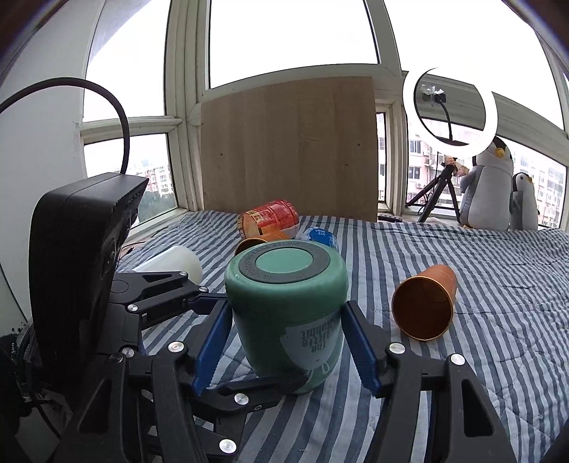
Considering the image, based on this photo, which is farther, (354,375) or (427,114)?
(427,114)

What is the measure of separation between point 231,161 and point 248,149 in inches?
2.81

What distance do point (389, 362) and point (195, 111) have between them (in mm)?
861

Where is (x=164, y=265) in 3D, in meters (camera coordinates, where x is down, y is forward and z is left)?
(0.023, 0.259, 0.160)

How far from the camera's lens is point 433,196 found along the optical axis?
45.6cm

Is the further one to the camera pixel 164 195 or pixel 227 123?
pixel 164 195

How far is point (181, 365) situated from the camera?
0.068 meters

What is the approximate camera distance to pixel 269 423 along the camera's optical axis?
13.3 cm

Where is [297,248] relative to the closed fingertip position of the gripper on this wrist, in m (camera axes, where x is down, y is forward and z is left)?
(-0.036, 0.016, -0.007)

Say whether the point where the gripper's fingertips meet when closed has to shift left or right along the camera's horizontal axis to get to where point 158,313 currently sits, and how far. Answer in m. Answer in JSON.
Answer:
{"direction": "left", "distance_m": 0.086}

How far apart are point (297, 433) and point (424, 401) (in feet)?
0.360

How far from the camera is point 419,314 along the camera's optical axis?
215 mm

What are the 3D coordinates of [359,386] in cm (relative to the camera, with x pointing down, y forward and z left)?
(12.2, 15.6, -6.4)

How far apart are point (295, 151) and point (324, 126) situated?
0.105 meters

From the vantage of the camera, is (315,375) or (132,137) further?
(132,137)

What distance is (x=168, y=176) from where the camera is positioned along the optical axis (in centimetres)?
72.2

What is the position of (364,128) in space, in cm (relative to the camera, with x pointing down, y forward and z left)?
(-30.4, 47.7, -20.0)

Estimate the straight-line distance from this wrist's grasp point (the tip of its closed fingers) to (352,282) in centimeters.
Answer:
19.9

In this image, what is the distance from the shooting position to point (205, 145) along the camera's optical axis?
2.109 feet

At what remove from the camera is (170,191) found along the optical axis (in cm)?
74.8

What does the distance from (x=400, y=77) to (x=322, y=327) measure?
2.182 ft

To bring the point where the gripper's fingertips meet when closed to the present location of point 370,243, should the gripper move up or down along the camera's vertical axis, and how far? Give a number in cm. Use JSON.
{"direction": "up", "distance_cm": 4.5}

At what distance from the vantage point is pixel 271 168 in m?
0.594

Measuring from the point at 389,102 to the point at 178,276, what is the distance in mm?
639

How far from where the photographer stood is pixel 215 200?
69.4 cm

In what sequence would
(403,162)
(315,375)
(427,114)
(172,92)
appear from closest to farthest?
(315,375) → (427,114) → (403,162) → (172,92)

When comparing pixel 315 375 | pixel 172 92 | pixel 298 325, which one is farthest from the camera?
pixel 172 92
